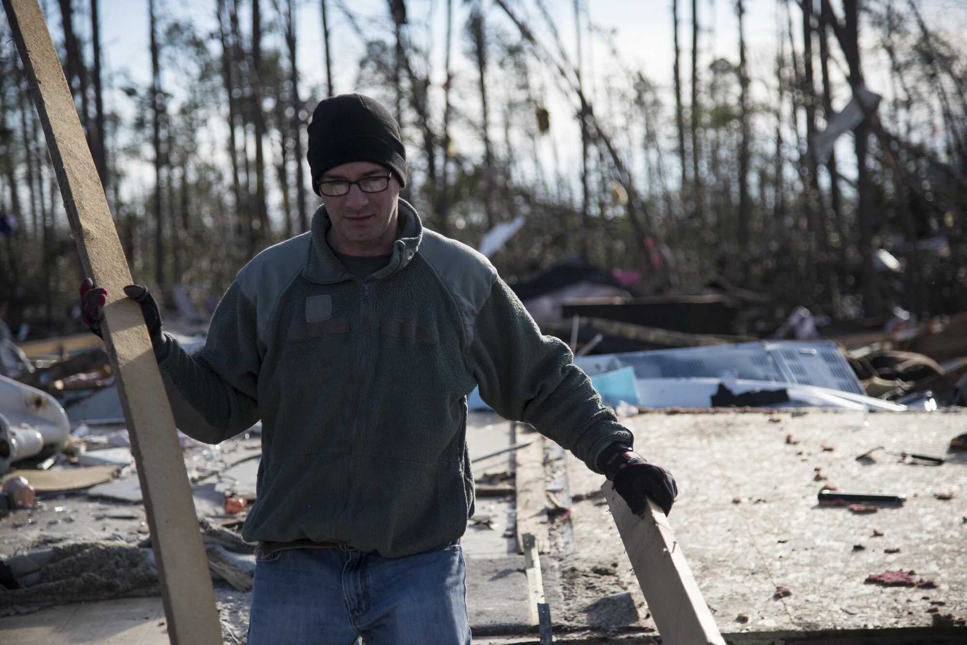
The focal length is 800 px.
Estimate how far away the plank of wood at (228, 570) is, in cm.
346.9
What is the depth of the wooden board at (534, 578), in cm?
328.3
